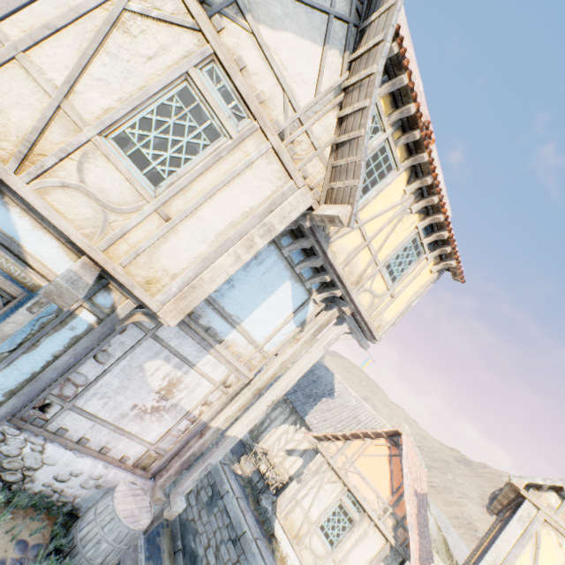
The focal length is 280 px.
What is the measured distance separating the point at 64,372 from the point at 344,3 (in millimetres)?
7485

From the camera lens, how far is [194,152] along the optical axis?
3.79m

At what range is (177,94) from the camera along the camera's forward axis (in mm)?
3561

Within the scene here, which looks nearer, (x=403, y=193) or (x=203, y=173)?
(x=203, y=173)

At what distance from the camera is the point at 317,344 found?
24.0 ft

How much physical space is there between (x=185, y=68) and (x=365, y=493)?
43.0 feet

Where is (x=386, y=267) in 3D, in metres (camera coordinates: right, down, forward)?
(2.53, -0.38, 6.88)

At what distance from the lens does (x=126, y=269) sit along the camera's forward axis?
379cm

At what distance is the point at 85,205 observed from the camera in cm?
343

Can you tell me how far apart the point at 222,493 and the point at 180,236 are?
1091cm

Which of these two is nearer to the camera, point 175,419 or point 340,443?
point 175,419

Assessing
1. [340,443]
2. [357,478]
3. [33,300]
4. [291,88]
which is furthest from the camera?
[340,443]

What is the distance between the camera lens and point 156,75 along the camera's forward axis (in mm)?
3424

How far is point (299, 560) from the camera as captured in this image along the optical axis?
10055mm

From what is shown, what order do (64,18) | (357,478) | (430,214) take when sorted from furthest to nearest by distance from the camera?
(357,478), (430,214), (64,18)

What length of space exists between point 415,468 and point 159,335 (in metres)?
12.3

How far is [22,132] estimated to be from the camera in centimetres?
305

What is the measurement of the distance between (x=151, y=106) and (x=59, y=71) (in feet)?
2.98

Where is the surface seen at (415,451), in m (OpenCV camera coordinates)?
(5.74, 7.30, 12.20)

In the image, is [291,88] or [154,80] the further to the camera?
[291,88]

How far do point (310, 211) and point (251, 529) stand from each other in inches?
425

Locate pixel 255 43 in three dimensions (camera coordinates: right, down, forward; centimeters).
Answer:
(-38, -337, 398)

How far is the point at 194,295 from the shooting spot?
4.25m
